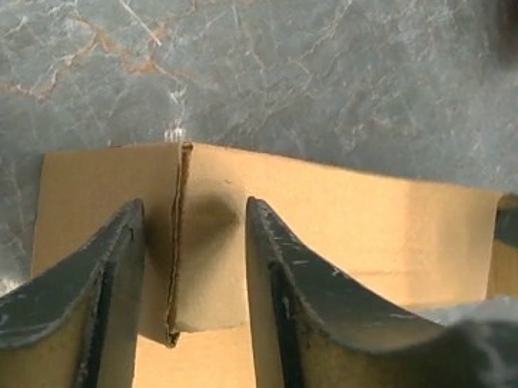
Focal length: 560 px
Question: If the jaws kept going straight ahead, would they pass within 5.1 centimetres of the cardboard at pixel (411, 238)?
Answer: No

Question: How far must the jaws travel forward to reach the level of the cardboard at pixel (411, 238) in cm? Just the number.
Answer: 2.2

